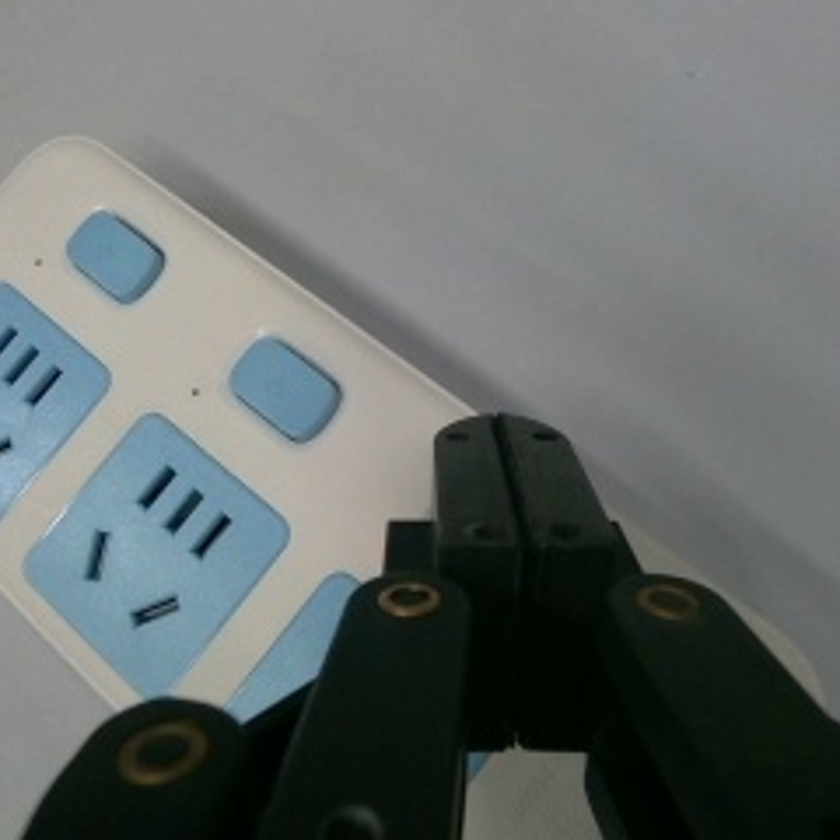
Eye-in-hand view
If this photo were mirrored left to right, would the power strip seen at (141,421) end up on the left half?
No
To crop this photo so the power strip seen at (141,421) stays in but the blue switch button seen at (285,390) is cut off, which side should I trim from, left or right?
Right
